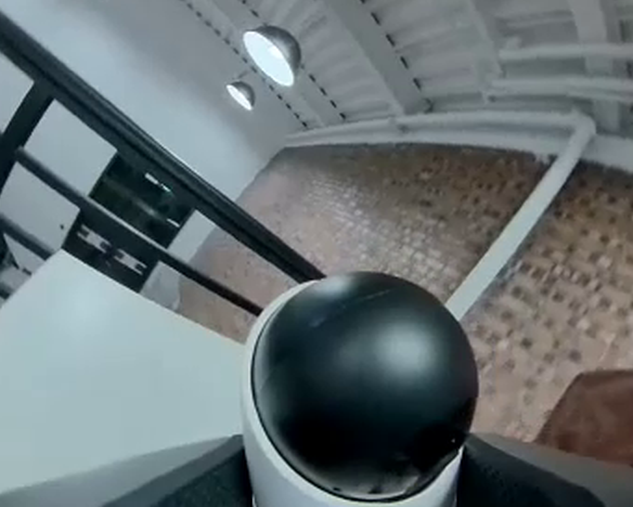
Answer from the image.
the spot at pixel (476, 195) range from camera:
1517 mm
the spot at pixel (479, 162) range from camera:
1672 mm
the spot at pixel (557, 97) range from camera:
1293 mm
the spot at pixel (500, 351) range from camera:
921 mm
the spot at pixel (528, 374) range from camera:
795 mm
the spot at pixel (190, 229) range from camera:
5815 mm
